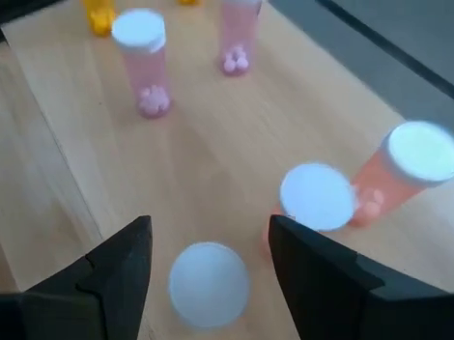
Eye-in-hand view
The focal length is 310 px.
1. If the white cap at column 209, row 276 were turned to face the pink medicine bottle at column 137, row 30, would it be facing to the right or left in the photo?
left
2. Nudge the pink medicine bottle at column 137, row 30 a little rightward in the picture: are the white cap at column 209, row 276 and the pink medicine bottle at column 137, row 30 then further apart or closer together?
closer together
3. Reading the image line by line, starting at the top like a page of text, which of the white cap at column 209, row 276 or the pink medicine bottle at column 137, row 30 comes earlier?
the pink medicine bottle
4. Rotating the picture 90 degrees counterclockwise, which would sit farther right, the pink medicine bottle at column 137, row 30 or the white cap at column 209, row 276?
the white cap
